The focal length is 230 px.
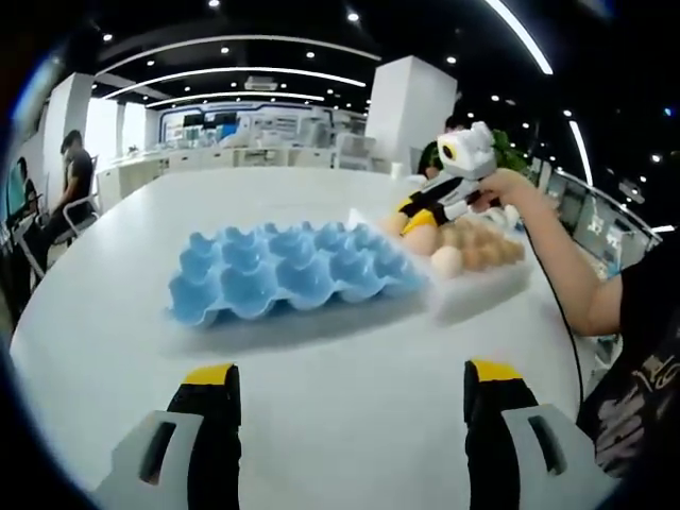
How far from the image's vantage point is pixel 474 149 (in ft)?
0.793

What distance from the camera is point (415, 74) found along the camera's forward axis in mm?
2440

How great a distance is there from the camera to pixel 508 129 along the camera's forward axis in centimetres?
321.2

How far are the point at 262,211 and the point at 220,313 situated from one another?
272 mm

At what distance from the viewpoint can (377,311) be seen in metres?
0.212

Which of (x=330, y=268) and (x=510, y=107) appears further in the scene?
(x=510, y=107)

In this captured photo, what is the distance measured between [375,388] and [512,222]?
80.0cm

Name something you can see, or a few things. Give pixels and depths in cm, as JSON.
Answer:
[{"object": "white tray", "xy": [479, 285], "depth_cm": 22.2}, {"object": "blue egg tray", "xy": [287, 281], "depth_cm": 18.2}, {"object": "round white table", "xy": [340, 352], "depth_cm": 16.5}]

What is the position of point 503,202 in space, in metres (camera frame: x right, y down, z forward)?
(0.252, -0.094, 0.295)

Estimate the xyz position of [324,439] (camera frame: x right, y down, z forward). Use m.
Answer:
(-0.014, 0.106, 0.103)

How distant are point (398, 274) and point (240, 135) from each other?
293.6 centimetres

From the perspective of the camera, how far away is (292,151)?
2.633m

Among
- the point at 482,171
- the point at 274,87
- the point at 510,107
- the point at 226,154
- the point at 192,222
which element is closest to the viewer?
the point at 482,171

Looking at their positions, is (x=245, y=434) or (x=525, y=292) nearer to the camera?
(x=245, y=434)

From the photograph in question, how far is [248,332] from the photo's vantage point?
16.4 centimetres

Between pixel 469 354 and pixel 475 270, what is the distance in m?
0.108

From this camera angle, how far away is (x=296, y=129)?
4.552 m

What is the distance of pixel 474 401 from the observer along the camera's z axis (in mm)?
68
